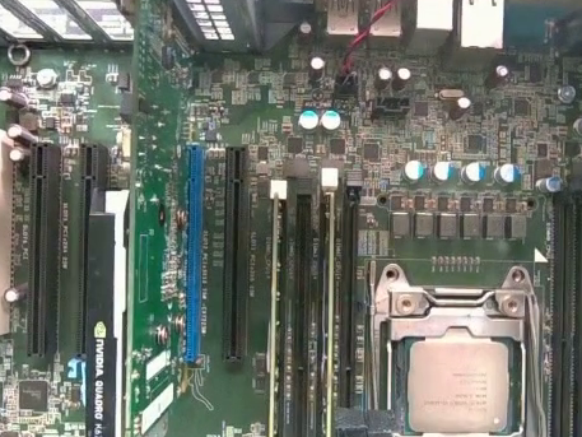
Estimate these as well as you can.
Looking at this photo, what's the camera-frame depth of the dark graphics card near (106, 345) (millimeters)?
152 mm from the camera.
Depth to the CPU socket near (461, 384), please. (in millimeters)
207 mm or so.
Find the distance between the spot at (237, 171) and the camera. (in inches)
Close to 8.5 in.
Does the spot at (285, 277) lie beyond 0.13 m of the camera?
yes
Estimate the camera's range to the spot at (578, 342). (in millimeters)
The depth is 211 mm.
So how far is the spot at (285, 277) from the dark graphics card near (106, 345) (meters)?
Looks like 0.085 m.
